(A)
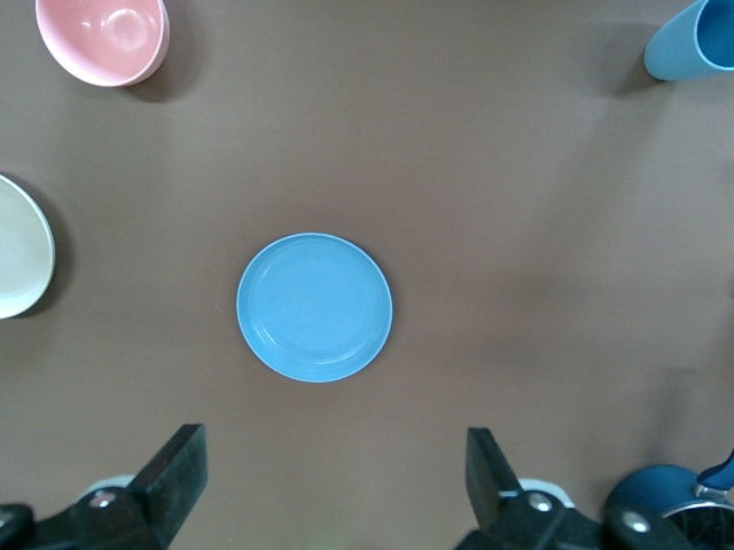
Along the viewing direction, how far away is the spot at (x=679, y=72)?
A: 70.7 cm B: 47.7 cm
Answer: B
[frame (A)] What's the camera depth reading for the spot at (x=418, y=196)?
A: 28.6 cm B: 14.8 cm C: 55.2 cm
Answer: C
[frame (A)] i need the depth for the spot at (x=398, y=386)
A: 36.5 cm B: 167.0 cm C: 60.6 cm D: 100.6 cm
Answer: C
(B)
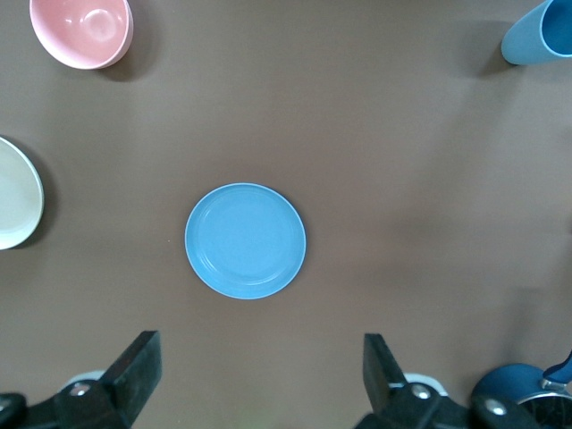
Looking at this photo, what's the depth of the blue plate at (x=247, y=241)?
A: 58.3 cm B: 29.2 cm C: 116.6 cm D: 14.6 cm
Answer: A
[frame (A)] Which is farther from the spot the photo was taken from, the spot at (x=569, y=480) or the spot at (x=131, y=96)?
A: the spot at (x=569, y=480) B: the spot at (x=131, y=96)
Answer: A
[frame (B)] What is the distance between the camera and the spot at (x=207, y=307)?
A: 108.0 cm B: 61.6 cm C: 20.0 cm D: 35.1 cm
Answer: B
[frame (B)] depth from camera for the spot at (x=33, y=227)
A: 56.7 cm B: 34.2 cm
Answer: A
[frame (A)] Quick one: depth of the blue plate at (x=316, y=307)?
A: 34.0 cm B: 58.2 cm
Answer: B
